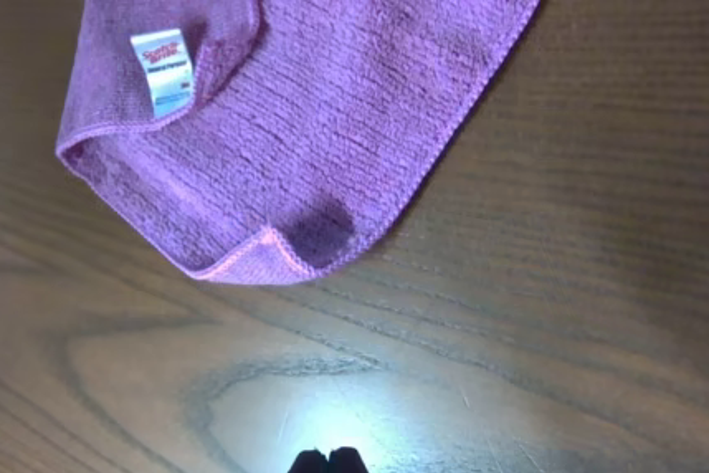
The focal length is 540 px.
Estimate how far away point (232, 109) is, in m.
0.230
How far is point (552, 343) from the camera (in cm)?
17.8
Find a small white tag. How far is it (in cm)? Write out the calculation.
Position in the image: (161, 50)
Edge pixels: (145, 77), (191, 63)
Apparent size = √((191 - 145)² + (77 - 63)²) = 48 px
True size ≈ 2.0 cm
Distance from the camera = focal length × true size / apparent size = 540 × 2.0 / 48 = 22.5 cm
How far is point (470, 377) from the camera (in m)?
0.190
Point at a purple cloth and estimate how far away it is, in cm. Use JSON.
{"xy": [260, 182], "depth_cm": 22.4}
